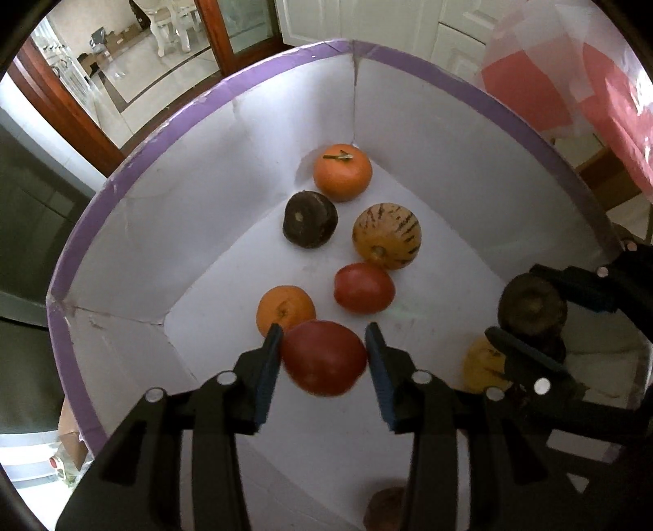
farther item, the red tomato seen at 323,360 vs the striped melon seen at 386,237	The striped melon
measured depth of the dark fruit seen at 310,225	16.9 cm
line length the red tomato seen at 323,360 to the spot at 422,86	15.6 cm
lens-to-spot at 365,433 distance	15.3 cm
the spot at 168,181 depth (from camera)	11.3 cm
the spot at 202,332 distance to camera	17.4 cm
